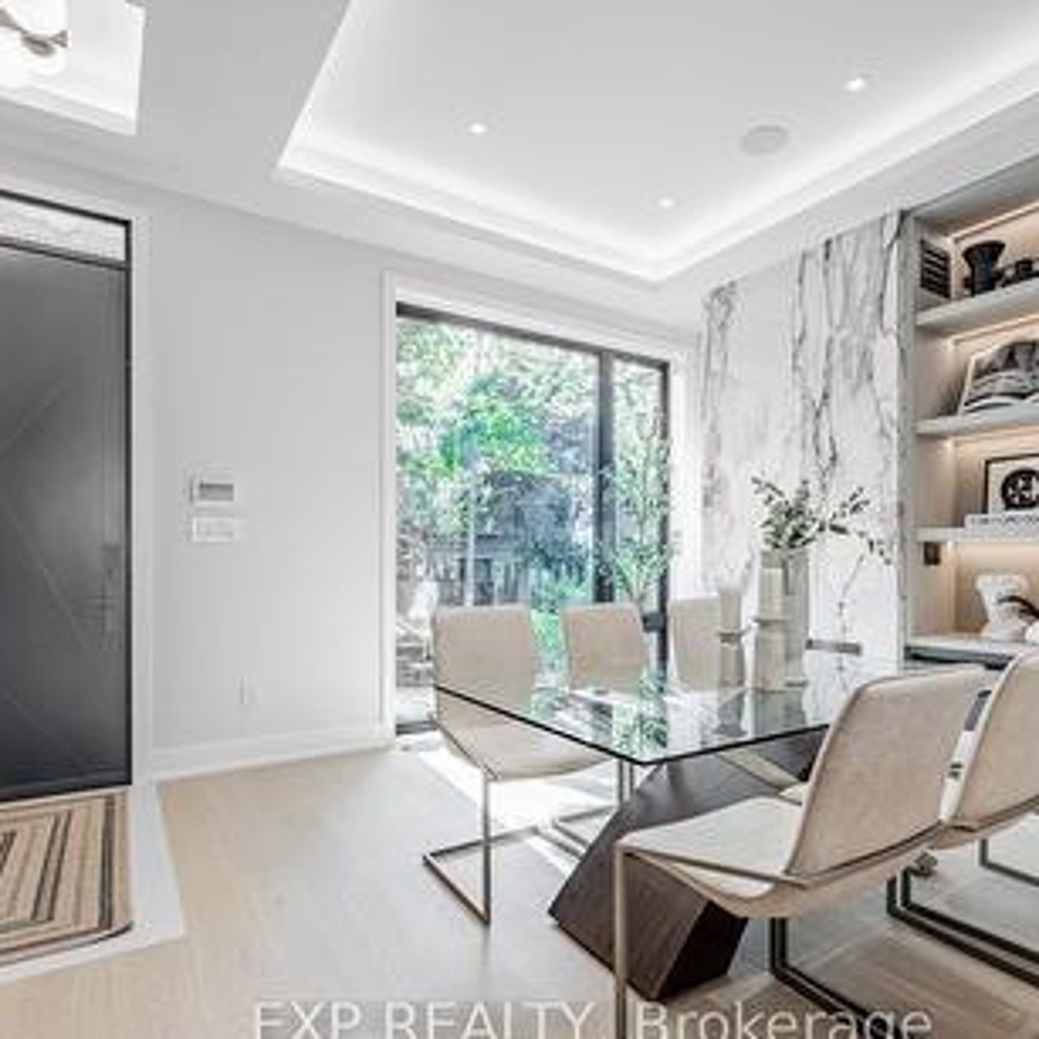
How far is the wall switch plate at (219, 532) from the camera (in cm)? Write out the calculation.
Edges: (189, 530), (244, 530)
Actual size ~ 28.0 cm
Apparent size = 244 - 189 = 55 px
Focal length ~ 740 px
Depth = focal length * actual size / apparent size = 740 * 28.0 / 55 = 376.7 cm
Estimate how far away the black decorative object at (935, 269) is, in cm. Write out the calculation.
Edges: (934, 242), (934, 296)
Actual size ~ 28.7 cm
Apparent size = 296 - 242 = 54 px
Depth = focal length * actual size / apparent size = 740 * 28.7 / 54 = 393.3 cm
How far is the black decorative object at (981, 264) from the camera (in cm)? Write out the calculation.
Edges: (984, 240), (983, 293)
Actual size ~ 26.8 cm
Apparent size = sqrt((984 - 983)**2 + (293 - 240)**2) = 53 px
Depth = focal length * actual size / apparent size = 740 * 26.8 / 53 = 374.2 cm
